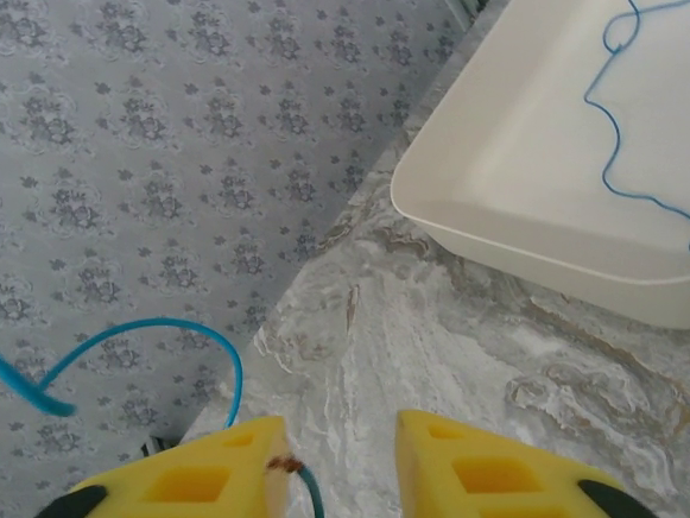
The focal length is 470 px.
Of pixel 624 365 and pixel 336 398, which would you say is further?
pixel 336 398

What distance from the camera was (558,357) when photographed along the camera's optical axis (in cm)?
30.4

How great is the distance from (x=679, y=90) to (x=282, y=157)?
39.8cm

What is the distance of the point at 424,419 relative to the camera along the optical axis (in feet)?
0.282

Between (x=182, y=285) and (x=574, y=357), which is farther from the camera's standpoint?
(x=182, y=285)

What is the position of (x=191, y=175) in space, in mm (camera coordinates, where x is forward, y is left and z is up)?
(520, 173, 95)

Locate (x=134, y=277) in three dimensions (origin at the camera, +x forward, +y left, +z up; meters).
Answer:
(0.516, 0.237, -0.021)

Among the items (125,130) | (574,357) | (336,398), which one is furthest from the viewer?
(125,130)

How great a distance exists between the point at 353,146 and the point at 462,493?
59.3cm

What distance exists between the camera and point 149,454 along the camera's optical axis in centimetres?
56.6

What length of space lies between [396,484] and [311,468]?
8.7 cm

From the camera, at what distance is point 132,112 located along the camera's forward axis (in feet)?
1.544

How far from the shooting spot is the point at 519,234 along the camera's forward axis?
1.216 ft

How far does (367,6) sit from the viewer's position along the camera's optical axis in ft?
1.904

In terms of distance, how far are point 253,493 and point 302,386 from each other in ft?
1.293

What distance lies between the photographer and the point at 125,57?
17.86 inches

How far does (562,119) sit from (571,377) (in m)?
0.228

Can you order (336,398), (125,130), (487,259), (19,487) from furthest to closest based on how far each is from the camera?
1. (19,487)
2. (125,130)
3. (336,398)
4. (487,259)

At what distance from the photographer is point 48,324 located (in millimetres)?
481

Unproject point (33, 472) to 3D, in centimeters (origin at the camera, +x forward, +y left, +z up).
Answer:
(51.4, 35.4, -24.2)

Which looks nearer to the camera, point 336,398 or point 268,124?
point 336,398

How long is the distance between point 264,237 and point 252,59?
0.686ft

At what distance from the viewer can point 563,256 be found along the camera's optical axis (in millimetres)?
336
